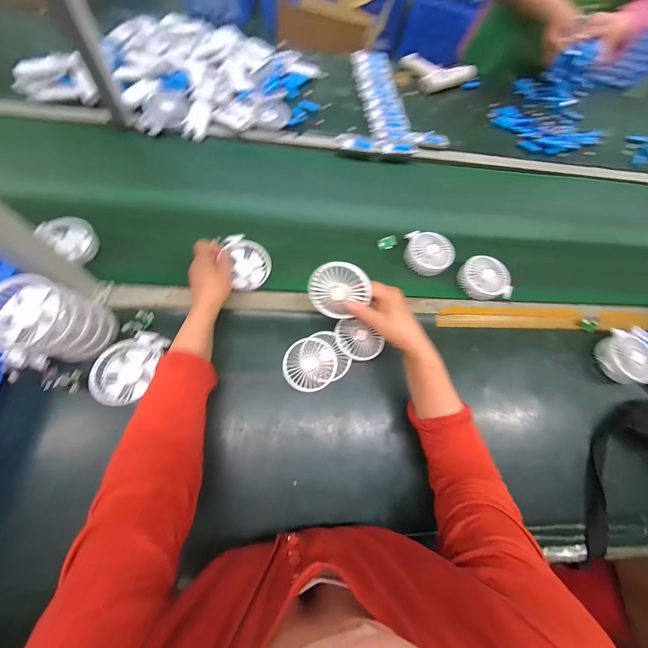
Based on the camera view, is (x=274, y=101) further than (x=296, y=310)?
Yes

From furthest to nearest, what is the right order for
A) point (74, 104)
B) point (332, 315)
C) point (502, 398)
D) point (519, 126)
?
1. point (519, 126)
2. point (74, 104)
3. point (502, 398)
4. point (332, 315)

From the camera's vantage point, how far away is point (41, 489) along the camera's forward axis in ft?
1.380

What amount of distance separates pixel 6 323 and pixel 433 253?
0.668 meters

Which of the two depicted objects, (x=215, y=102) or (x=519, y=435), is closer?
(x=519, y=435)

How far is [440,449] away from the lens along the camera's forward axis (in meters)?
0.394

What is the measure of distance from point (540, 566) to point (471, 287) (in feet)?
1.426

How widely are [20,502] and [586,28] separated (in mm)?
1427

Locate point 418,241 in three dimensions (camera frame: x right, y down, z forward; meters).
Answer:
(0.188, -0.166, 0.564)

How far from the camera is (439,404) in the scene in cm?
38.9

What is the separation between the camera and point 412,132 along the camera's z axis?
709mm

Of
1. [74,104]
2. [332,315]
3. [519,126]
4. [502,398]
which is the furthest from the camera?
[519,126]

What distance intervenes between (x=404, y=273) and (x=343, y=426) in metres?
0.446

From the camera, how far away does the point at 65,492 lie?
441mm

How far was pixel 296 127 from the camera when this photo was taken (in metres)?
0.687

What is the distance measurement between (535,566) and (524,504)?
0.244 metres

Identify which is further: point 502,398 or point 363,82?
point 363,82

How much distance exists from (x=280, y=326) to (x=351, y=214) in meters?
0.390

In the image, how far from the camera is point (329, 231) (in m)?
0.743

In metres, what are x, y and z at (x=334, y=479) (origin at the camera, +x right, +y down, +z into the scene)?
(0.017, 0.239, 0.433)

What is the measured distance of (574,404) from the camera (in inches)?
20.11

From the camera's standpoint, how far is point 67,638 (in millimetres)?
170

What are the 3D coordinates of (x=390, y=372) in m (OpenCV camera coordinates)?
(0.115, 0.084, 0.487)
